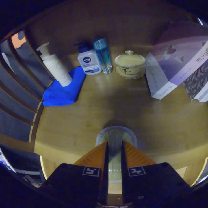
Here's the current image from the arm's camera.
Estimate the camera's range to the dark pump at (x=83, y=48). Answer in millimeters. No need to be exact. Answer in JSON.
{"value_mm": 195}

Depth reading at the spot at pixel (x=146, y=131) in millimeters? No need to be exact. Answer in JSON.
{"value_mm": 162}

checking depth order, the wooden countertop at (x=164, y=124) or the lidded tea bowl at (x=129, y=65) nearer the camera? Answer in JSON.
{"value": "wooden countertop"}

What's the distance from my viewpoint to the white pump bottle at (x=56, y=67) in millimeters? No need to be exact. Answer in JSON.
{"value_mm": 215}

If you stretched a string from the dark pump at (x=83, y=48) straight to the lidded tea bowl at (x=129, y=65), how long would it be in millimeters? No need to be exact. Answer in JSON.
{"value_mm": 131}

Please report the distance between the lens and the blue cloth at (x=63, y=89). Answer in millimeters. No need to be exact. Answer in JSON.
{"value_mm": 261}

